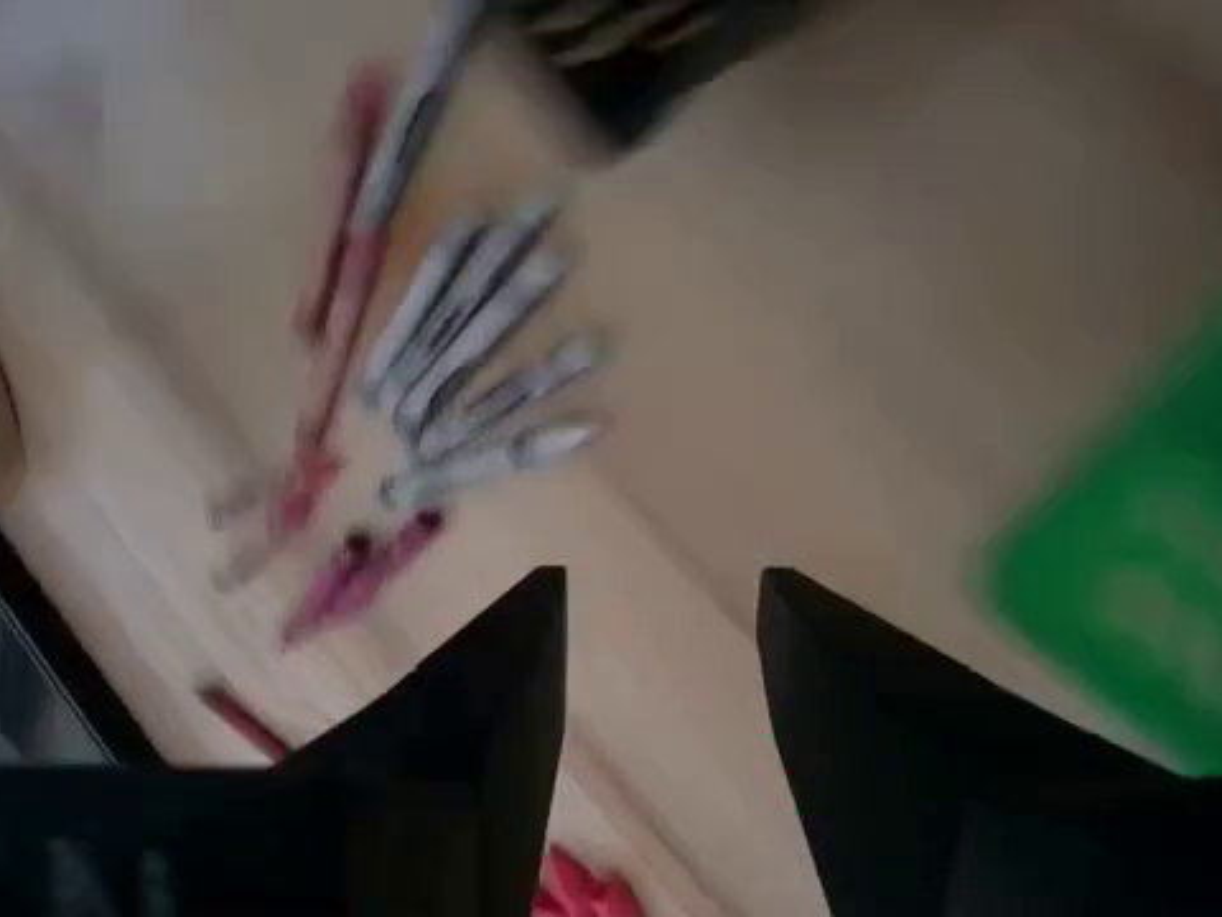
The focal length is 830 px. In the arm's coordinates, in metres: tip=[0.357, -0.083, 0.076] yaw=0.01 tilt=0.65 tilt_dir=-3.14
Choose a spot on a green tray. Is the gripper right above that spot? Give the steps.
Green tray: pixel (1197, 574)
Where the gripper would land: (879, 455)
Offset right in the image ≈ 0.056 m
Offset up in the image ≈ -0.012 m
Image right, in the arm's axes = (cos(yaw), sin(yaw)) = (cos(0.01), sin(0.01)) = (1.000, 0.010)
Image up, in the arm's axes = (-sin(yaw), cos(yaw)) = (-0.010, 1.000)
Move = offset right * image right + offset up * image up = 0.056 * (1.000, 0.010) + (-0.012) * (-0.010, 1.000) = (0.056, -0.011) m
Target = tip + move = (0.357, -0.083) + (0.056, -0.011) = (0.413, -0.094) m
Distance to move = sqrt(0.056^2 + (-0.011)^2) = 0.057 m
Lined up (within 0.02 m)? 0.057 >= 0.02, so no
